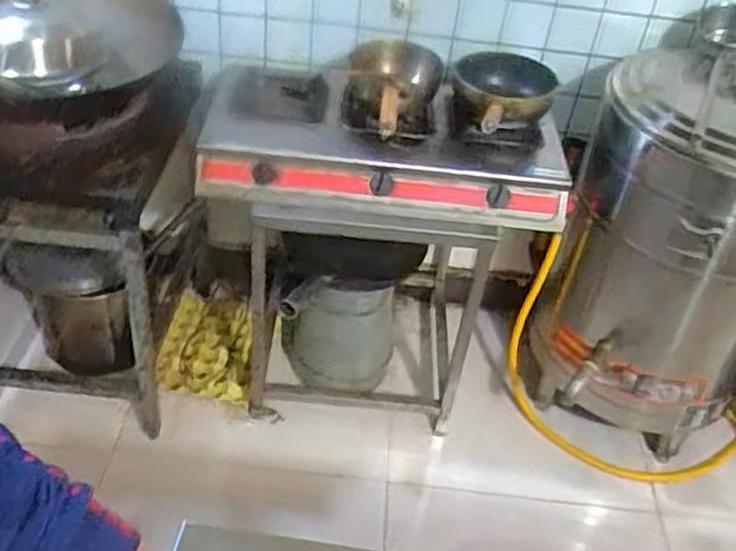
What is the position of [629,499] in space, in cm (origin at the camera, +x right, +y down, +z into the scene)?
(60.1, 51.3, 178.4)

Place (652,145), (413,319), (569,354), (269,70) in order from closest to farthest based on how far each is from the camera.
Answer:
(652,145)
(269,70)
(569,354)
(413,319)

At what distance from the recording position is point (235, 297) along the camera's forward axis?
2160 mm

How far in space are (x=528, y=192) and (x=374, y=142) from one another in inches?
12.36

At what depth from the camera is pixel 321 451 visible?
6.121 feet

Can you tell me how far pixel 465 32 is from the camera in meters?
1.685

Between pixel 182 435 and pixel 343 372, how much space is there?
1.346 ft

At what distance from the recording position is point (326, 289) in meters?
1.636

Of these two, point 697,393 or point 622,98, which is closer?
point 622,98

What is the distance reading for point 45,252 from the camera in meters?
1.702

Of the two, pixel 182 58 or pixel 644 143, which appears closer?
pixel 644 143

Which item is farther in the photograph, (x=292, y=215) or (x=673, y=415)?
(x=673, y=415)

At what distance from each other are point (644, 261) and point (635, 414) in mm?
394

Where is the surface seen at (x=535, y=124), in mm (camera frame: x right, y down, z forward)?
(327, -295, 1482)

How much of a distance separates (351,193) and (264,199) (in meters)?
0.168

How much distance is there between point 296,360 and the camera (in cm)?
193.3

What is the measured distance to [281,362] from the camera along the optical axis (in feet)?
6.337

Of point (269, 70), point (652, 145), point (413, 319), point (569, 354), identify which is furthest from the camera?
point (413, 319)

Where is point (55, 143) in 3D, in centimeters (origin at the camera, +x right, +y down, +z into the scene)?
(-55.1, -23.4, 134.2)

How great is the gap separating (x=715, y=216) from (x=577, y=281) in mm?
430

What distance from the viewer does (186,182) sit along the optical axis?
1894 millimetres

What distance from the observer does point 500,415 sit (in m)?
1.945

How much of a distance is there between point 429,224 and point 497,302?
2.570 ft
